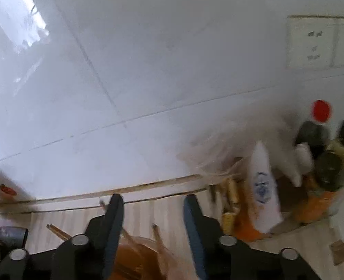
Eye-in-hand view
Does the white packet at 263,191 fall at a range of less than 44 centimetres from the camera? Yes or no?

yes

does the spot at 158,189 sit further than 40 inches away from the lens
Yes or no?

no

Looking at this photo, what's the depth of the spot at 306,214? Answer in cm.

around 29.7 centimetres

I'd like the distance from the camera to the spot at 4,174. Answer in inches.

around 16.0 inches

